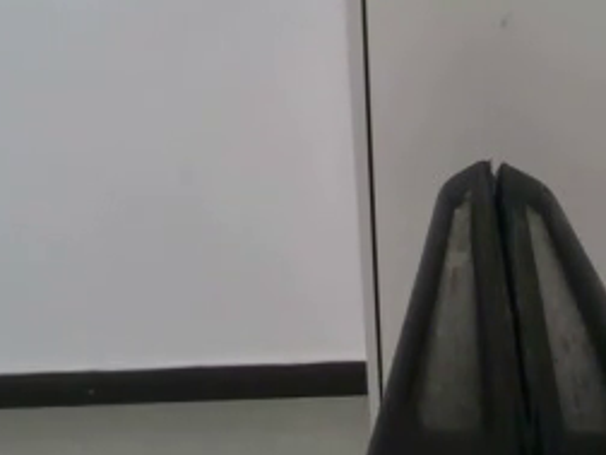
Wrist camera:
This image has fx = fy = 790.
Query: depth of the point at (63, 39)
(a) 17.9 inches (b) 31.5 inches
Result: b
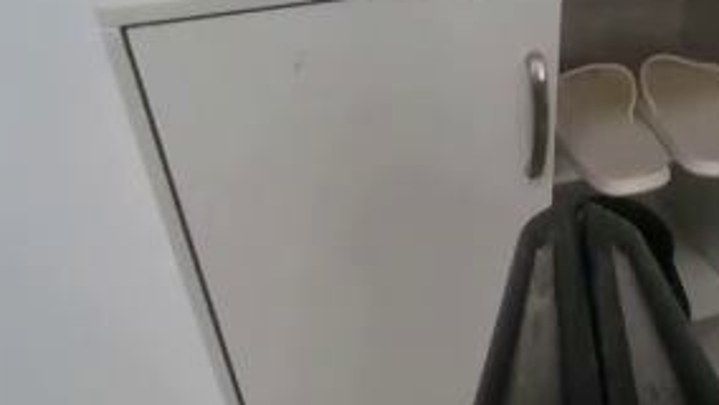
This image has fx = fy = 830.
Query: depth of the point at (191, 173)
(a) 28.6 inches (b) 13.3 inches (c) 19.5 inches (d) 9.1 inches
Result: c
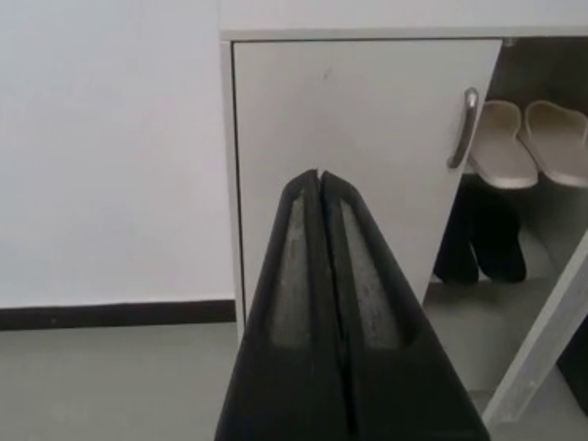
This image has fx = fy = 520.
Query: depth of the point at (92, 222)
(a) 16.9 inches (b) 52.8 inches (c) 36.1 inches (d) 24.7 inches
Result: c
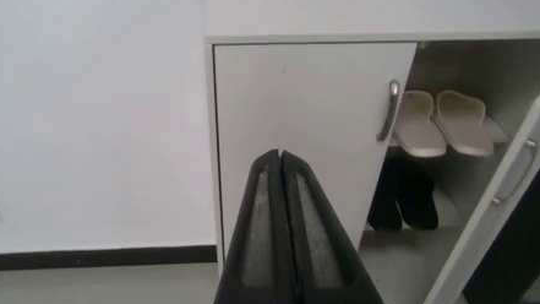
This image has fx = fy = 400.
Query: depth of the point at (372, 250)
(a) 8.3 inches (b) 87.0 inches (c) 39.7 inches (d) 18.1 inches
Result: c
